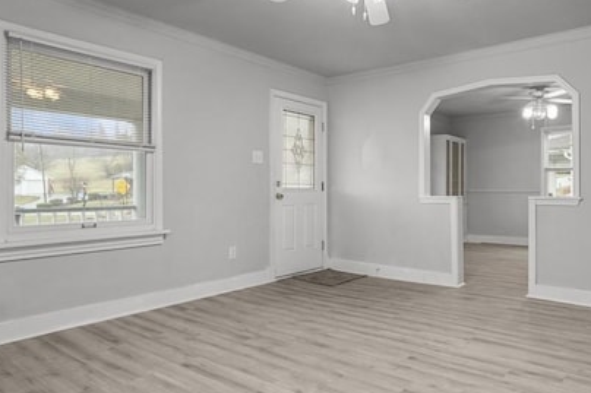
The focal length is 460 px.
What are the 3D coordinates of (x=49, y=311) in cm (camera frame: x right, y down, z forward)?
(-176, 84, 364)

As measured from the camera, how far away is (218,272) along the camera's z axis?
4728mm

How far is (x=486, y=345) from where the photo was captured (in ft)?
9.51

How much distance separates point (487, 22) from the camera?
12.3 feet

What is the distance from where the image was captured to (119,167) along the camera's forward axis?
4.12m

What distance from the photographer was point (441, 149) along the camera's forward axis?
308 inches

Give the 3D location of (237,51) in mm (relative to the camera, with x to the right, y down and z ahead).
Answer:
(-562, -1482, 4849)

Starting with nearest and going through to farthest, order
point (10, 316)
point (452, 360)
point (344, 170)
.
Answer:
1. point (452, 360)
2. point (10, 316)
3. point (344, 170)

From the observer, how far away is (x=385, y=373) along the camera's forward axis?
2545 mm

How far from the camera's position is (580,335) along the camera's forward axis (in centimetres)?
299

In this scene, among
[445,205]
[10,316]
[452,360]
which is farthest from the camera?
[445,205]

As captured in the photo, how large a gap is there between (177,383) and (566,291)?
3.40 metres

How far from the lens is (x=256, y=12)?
384cm

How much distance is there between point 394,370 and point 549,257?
2382 millimetres

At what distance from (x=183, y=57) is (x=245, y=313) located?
2.40 meters

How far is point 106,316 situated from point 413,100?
3.70 m

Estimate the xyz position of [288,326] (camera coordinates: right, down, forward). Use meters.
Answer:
(-0.03, 0.99, 3.52)

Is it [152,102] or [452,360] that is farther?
[152,102]

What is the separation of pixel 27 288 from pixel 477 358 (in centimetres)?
312

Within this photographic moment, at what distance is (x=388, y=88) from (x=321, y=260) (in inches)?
90.7

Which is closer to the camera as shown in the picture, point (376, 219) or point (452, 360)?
point (452, 360)

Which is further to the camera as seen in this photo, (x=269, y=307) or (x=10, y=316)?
(x=269, y=307)

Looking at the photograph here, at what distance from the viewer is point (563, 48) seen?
12.9ft
